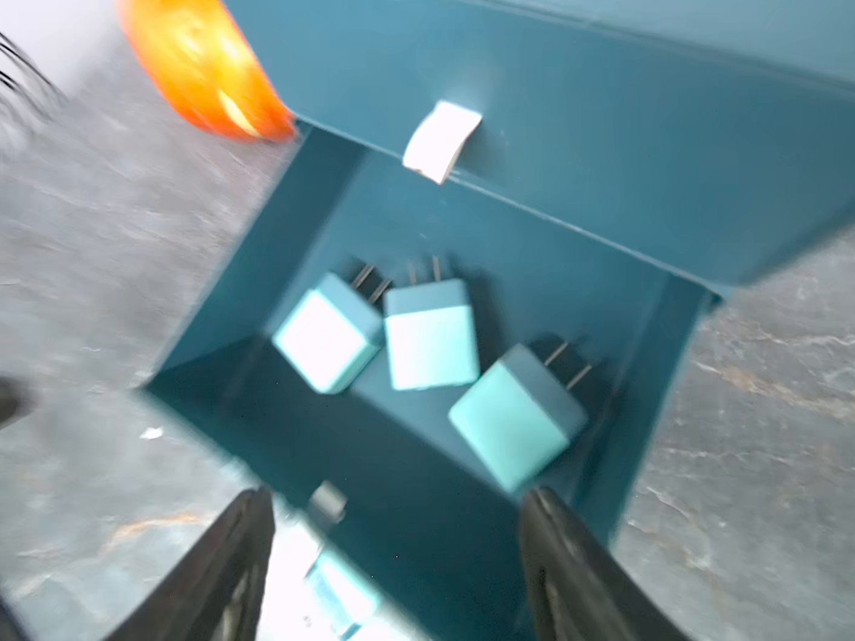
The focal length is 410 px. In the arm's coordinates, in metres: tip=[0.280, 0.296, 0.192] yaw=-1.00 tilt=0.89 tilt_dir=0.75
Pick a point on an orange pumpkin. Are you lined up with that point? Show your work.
Orange pumpkin: pixel (195, 53)
Where the gripper would land if lowered vertically: (446, 487)
Offset right in the image: about -0.163 m
Offset up in the image: about 0.257 m
Image right, in the arm's axes = (cos(yaw), sin(yaw)) = (cos(-1.00), sin(-1.00)) = (0.540, -0.841)
Image up, in the arm's axes = (-sin(yaw), cos(yaw)) = (0.841, 0.540)
Move = offset right * image right + offset up * image up = -0.163 * (0.540, -0.841) + 0.257 * (0.841, 0.540) = (0.128, 0.276) m
Goal = tip + move = (0.280, 0.296) + (0.128, 0.276) = (0.408, 0.572) m
Length of the move = sqrt(0.128^2 + 0.276^2) = 0.304 m
Lined up (within 0.02 m)? 0.304 >= 0.02, so no
